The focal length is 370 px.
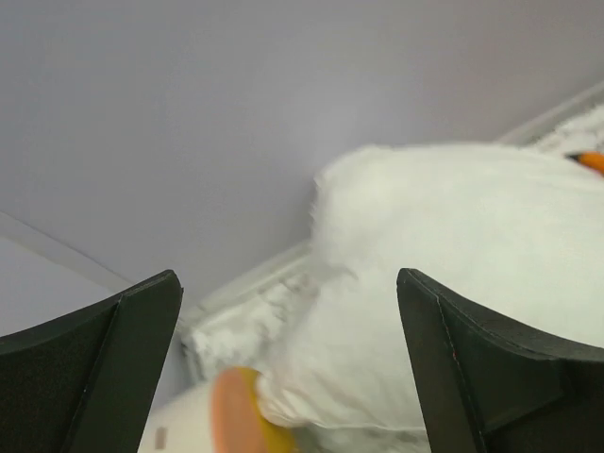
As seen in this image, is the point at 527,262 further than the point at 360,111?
No

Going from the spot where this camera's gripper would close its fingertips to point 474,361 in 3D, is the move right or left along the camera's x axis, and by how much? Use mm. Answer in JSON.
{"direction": "right", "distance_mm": 45}

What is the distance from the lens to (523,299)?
0.30 metres

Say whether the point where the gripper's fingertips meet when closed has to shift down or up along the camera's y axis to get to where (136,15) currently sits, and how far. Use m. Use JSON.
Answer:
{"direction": "up", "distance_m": 0.217}

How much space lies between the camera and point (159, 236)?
542 mm

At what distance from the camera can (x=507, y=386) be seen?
7.0 cm

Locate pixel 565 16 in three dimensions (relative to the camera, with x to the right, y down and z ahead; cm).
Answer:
(38.2, -31.6, 53.8)

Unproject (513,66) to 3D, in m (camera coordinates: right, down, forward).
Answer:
(0.325, -0.257, 0.571)

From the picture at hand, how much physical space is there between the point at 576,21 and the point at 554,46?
0.04 m

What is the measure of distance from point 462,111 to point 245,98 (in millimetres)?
368

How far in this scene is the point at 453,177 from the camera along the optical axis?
0.39 metres

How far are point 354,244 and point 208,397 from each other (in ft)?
0.68

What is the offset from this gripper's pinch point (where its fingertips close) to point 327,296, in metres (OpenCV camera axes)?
(0.029, 0.048, 0.226)

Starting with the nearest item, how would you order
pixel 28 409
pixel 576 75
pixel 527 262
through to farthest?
pixel 28 409 → pixel 527 262 → pixel 576 75

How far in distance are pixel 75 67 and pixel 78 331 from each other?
1.181ft

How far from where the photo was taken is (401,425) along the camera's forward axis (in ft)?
1.10

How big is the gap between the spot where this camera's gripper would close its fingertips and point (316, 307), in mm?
238

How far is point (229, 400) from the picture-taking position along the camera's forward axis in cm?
35.3

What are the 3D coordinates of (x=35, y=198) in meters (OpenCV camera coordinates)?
(-0.313, -0.038, 0.423)

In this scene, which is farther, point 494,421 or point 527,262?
point 527,262

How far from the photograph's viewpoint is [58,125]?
1.236 ft

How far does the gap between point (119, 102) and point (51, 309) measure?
0.25m

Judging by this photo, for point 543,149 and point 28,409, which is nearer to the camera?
point 28,409

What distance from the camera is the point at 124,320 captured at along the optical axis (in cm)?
10.1

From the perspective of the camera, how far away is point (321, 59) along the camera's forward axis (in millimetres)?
437

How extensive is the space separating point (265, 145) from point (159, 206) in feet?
0.55

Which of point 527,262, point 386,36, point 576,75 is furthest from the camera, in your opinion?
point 576,75
